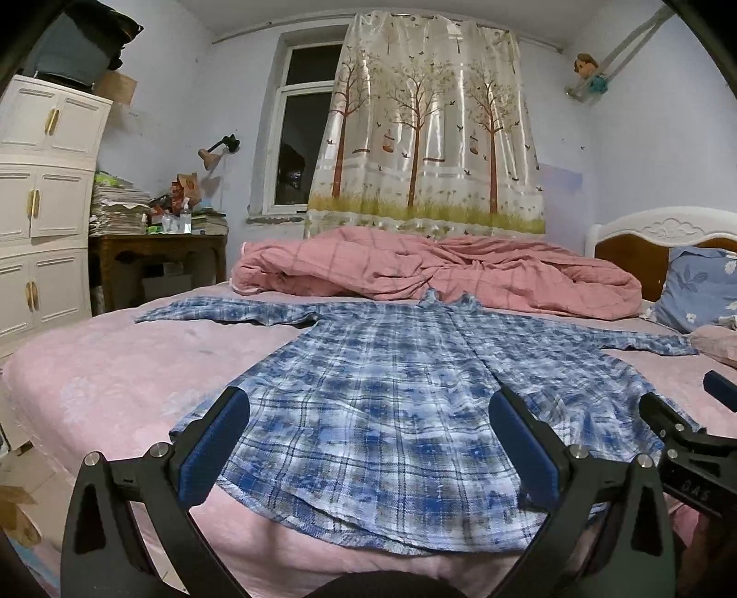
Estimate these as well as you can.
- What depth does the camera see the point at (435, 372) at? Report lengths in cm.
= 35.2
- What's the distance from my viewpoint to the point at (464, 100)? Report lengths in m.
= 1.223
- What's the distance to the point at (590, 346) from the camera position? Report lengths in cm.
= 47.4
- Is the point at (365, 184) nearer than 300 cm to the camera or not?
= Yes.
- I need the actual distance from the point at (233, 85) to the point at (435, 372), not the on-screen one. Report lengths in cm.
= 232.2
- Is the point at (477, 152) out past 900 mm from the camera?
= Yes.
